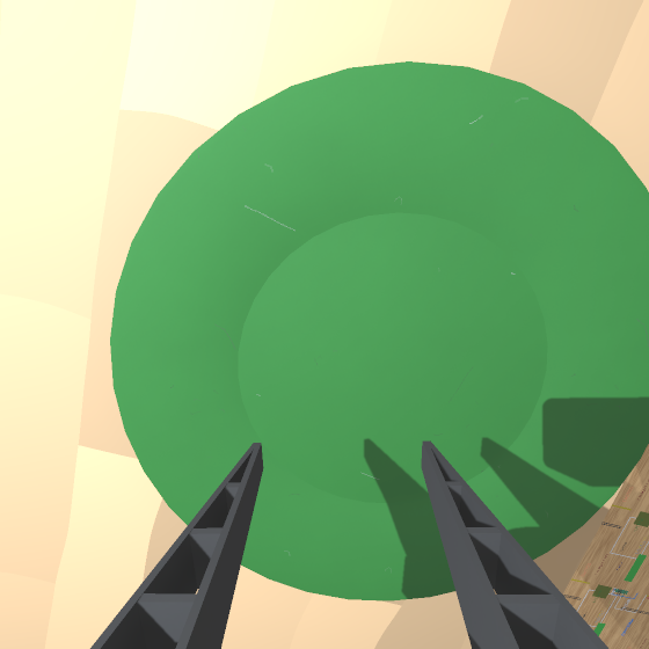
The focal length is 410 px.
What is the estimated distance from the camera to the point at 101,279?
0.196 m

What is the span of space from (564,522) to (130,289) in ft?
0.822

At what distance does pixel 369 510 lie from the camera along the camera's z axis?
228 mm

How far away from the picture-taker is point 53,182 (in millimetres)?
183

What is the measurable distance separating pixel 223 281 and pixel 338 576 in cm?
17.4

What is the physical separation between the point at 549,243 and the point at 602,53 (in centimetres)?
8.0

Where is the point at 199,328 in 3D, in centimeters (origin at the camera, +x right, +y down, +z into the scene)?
(-5.8, 0.2, 19.3)

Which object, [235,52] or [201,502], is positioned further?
[201,502]

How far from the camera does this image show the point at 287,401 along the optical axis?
0.690 feet

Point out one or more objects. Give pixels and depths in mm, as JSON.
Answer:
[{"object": "plate", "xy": [389, 321], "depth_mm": 200}]

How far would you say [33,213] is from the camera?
0.187m

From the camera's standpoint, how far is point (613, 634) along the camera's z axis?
1169 mm

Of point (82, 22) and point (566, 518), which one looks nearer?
point (82, 22)

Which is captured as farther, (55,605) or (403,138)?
(55,605)

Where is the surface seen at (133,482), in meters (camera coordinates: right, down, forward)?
(-0.105, 0.087, 0.226)

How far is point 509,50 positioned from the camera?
0.567 feet

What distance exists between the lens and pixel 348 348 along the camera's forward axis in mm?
203

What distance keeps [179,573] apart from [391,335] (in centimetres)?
14.0
